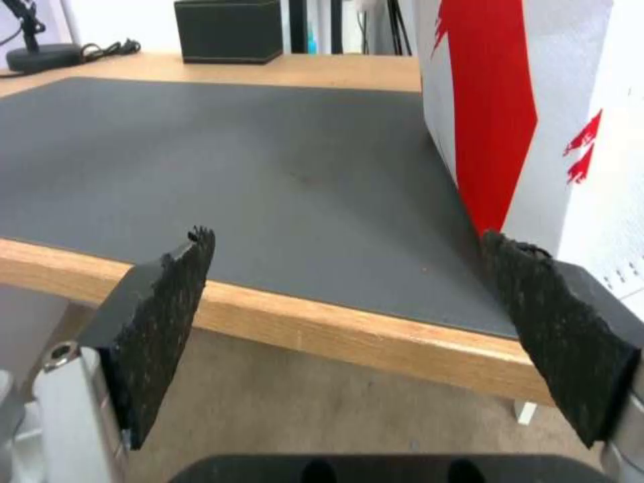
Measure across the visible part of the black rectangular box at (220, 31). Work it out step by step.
True span: about 22.7 cm
Edges: (178, 31), (282, 31)
Apparent span = 282 - 178 = 104 px
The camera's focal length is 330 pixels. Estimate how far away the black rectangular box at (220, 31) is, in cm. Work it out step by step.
Distance = focal length * true span / apparent span = 330 * 22.7 / 104 = 72.0 cm
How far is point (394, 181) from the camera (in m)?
0.308
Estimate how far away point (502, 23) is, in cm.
16.4
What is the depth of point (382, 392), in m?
1.048
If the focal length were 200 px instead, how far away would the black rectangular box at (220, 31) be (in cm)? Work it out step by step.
Distance = focal length * true span / apparent span = 200 * 22.7 / 104 = 43.7 cm
